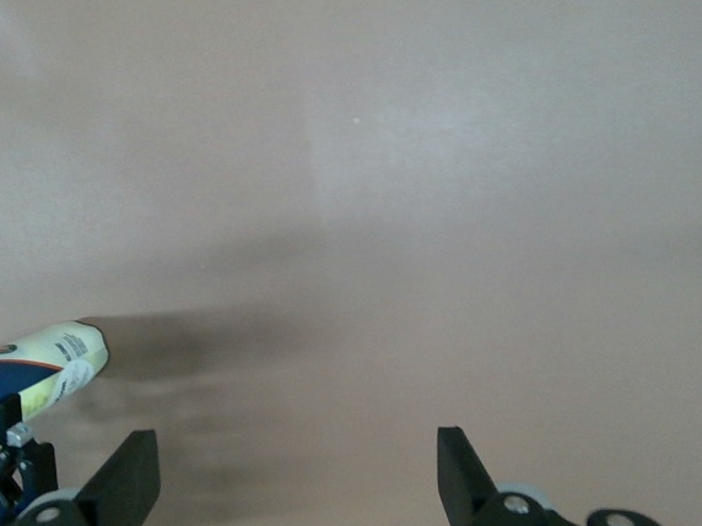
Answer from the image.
Prompt: How much approach distance remains between the fingertips and the can @ (26, 378)?
(A) 41.4 cm (B) 67.3 cm (C) 109.3 cm (D) 25.5 cm
Response: D

Prompt: Give me the side offset to the can @ (26, 378), measured from the fingertips.
(A) 25.9 cm to the right (B) 25.9 cm to the left
Response: B

